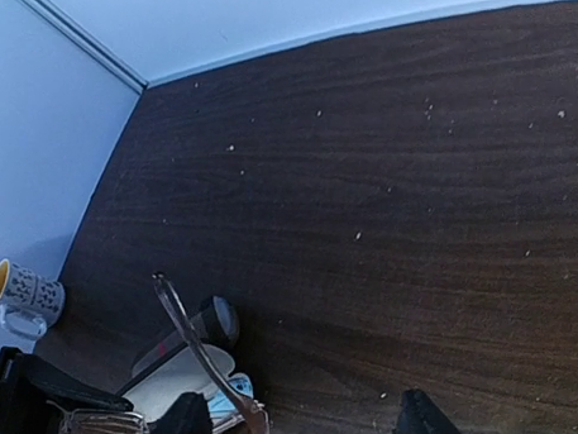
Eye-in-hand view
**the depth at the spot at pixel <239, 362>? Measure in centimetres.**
The camera is 42.1 centimetres from the spot at pixel <239, 362>.

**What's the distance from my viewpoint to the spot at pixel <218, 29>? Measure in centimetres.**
Approximately 66.0 centimetres.

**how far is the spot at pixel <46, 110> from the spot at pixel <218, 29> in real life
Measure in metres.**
It comes to 0.389 metres.

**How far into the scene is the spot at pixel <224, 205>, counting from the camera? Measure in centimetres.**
53.6 centimetres, roughly.

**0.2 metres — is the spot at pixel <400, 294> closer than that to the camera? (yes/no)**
no

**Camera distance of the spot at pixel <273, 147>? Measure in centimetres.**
That's 53.1 centimetres.

